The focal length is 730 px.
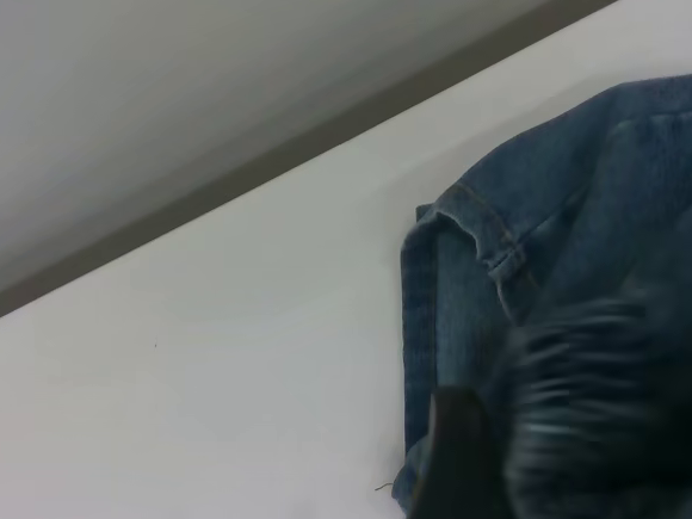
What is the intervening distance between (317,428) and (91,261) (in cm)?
19.5

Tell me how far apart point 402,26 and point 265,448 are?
22.8 cm

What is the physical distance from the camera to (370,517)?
1.118 feet

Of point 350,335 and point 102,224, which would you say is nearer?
point 350,335

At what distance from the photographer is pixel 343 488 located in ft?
1.139

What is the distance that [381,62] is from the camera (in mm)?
405

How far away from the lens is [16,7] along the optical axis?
306mm

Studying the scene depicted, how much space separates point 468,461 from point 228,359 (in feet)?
0.949

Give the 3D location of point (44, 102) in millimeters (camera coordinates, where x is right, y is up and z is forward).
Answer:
(-147, 77, 363)

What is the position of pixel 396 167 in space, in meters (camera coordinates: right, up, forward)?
(0.026, 0.047, 0.373)

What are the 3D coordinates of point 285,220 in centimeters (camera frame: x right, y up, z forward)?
(-3.2, 2.1, 38.4)

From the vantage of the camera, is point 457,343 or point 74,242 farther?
point 74,242

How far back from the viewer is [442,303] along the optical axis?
0.346m

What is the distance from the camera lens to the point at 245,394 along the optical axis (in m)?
0.370

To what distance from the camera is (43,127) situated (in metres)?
0.379

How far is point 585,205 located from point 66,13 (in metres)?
0.240

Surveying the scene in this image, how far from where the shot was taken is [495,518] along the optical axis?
86mm

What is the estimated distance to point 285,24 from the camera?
1.172ft

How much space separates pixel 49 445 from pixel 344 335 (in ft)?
0.566

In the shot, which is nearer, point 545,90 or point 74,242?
point 545,90

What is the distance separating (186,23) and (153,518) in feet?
0.794
